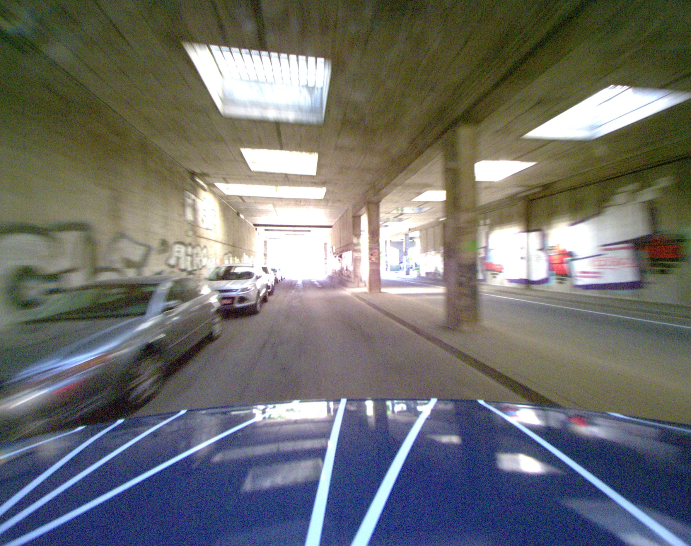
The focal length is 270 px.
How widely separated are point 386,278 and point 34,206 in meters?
24.4

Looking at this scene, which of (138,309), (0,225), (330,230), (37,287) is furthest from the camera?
(330,230)

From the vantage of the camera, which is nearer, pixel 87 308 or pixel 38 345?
pixel 38 345

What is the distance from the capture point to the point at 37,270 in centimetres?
418

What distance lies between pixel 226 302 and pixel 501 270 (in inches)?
585

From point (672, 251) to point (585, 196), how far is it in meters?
3.48

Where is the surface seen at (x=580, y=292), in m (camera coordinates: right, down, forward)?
(9.83, 0.81, 11.25)

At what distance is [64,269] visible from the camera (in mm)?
4642

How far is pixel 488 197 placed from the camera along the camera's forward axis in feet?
45.9

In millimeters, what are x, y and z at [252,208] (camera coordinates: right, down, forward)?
(-5786, -4049, 16423)

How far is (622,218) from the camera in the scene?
9.62 metres

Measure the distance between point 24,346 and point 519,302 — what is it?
1319 cm

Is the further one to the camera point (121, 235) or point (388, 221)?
point (388, 221)

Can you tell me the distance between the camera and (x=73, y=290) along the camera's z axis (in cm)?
484

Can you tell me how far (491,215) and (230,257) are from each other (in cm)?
1589

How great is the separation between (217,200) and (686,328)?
17135 mm

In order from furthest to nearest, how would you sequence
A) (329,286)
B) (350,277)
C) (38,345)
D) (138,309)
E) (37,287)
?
(329,286) > (350,277) > (138,309) > (37,287) > (38,345)

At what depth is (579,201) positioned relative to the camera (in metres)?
11.0

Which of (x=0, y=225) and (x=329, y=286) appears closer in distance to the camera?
(x=0, y=225)

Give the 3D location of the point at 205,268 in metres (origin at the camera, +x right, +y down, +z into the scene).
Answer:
(-6.04, -0.22, 11.49)

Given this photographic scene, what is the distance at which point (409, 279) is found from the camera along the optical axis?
25463mm

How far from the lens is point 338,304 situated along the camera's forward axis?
35.4 feet

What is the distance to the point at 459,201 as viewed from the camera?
16.9 feet
